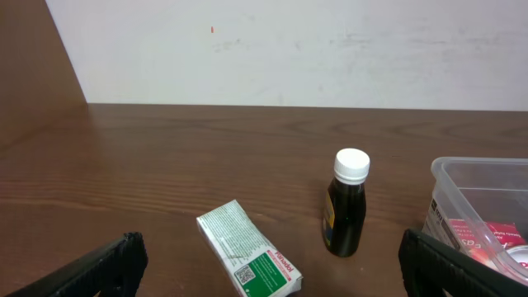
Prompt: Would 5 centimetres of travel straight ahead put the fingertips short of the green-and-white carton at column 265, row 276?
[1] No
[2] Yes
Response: 2

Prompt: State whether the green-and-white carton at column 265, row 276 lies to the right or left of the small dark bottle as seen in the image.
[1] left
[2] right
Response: 1

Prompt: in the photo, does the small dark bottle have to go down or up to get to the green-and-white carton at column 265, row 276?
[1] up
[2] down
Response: 2

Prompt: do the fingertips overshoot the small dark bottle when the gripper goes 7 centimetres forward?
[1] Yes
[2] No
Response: 2

